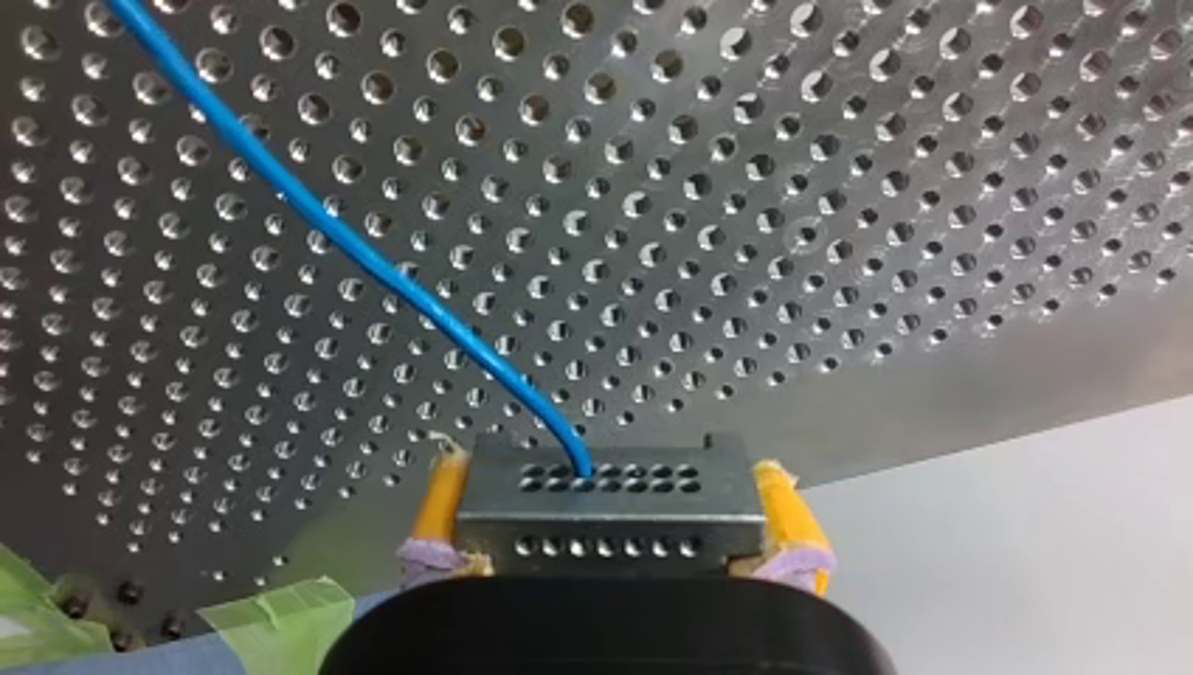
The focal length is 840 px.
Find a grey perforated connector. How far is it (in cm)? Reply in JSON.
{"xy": [603, 532], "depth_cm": 11.3}
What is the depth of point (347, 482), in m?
0.348
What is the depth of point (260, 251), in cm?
27.9
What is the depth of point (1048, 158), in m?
0.269
